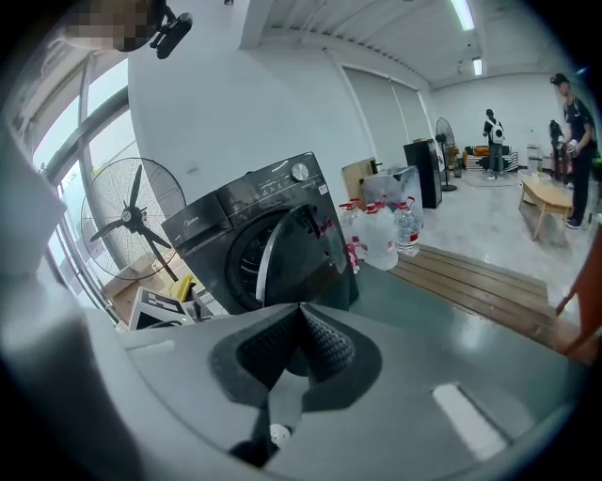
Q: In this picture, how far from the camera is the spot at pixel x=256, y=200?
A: Around 44.8 centimetres
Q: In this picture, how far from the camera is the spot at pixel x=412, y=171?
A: Around 121.5 centimetres
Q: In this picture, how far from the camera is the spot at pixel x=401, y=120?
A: Around 204.0 centimetres
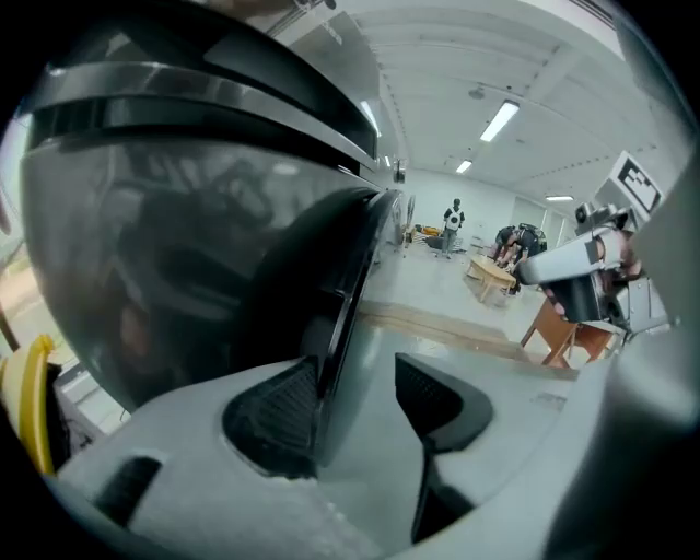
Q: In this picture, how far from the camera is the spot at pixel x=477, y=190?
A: Around 410.4 centimetres
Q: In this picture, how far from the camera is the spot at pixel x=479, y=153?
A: Around 276.7 centimetres
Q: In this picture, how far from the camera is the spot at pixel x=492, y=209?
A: Around 405.5 centimetres
